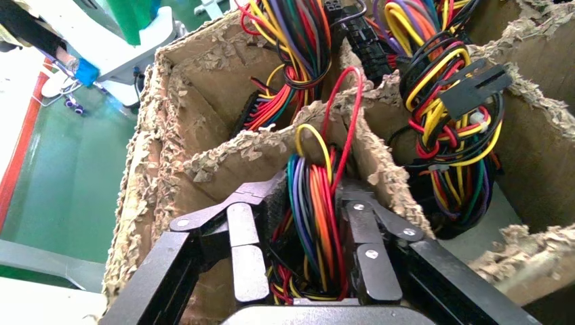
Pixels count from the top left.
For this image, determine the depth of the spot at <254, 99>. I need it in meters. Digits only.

0.21

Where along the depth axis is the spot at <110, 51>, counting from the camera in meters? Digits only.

1.54

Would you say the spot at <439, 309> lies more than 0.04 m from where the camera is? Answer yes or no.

yes

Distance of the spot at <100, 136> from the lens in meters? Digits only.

1.81

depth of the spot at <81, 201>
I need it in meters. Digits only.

1.57

